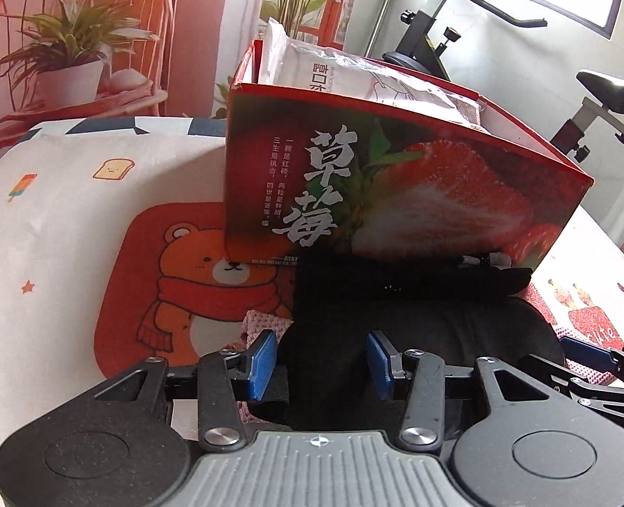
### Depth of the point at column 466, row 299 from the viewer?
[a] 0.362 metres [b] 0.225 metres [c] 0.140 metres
b

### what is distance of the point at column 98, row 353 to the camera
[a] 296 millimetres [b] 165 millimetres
b

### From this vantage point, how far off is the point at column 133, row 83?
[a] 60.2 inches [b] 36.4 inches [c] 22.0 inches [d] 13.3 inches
c

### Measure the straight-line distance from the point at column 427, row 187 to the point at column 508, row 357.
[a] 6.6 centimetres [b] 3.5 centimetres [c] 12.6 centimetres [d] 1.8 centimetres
c

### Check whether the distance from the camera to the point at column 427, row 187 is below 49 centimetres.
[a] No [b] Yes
b

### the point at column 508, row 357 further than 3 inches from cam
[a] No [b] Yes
b

